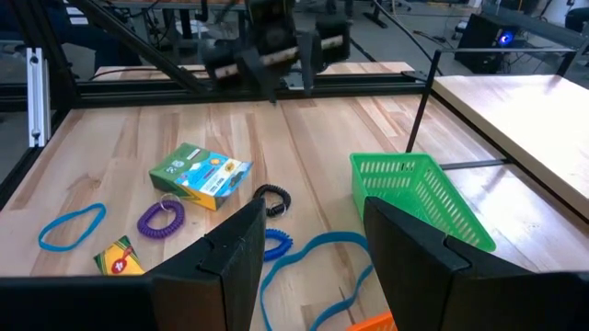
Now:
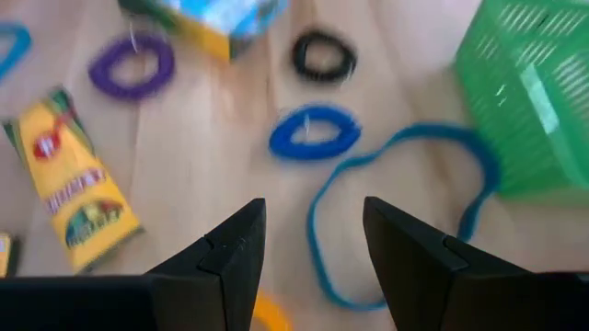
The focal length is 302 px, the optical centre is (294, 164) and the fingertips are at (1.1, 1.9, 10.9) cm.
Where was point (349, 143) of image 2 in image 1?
[285, 249]
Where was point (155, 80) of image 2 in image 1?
[174, 225]
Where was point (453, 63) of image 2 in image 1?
[351, 194]
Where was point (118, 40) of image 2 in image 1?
[153, 206]
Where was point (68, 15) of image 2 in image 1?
[124, 195]
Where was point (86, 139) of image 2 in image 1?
[138, 261]
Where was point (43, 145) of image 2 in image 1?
[117, 266]
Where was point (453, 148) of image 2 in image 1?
[351, 246]
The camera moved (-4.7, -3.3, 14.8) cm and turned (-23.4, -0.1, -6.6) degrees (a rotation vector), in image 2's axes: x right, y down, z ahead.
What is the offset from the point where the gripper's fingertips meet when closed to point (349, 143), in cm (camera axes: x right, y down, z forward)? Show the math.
In image 1: (285, 249)
Lens distortion: small
With the camera's turn undone = (285, 249) rotated by (23.4, 0.1, 6.6) degrees = (283, 122)
Disparity in x = 283 - 349 = -66 px
Pixels from centre = 283 - 294 = -11 px
Depth = (focal length × move right - pixels from centre × move ahead) / disparity = (302 × (-4.7) - (-11) × 14.8) / (-66) = (-1419.4 - (-162.8)) / (-66) = -1256.6 / (-66) = 19.0 cm
Right of the camera = (x - centre x) × depth / focal length = (349 - 294) × 19.0 / 302 = 3.5 cm
Down from the camera = (y - centre y) × depth / focal length = (143 - 164) × 19.0 / 302 = -1.3 cm
From the fingertips = (right, down, depth) - fingertips = (3.5, -1.3, 19.0) - (1.1, 1.9, 10.9) = (2.4, -3.2, 8.1) cm
Is that point where the fingertips would close? no
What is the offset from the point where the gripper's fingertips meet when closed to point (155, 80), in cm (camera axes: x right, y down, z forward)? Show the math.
In image 1: (174, 225)
Lens distortion: small
With the camera's turn undone = (174, 225) rotated by (23.4, 0.1, 6.6) degrees = (174, 86)
Disparity in x = 174 - 155 = 19 px
Pixels from centre = 174 - 294 = -120 px
Depth = (focal length × move right - pixels from centre × move ahead) / disparity = (302 × (-4.7) - (-120) × 14.8) / 19 = (-1419.4 - (-1776)) / 19 = 356.6 / 19 = 18.8 cm
Right of the camera = (x - centre x) × depth / focal length = (155 - 294) × 18.8 / 302 = -8.7 cm
Down from the camera = (y - centre y) × depth / focal length = (80 - 164) × 18.8 / 302 = -5.2 cm
From the fingertips = (right, down, depth) - fingertips = (-8.7, -5.2, 18.8) - (1.1, 1.9, 10.9) = (-9.8, -7.1, 7.9) cm
Is that point where the fingertips would close? no
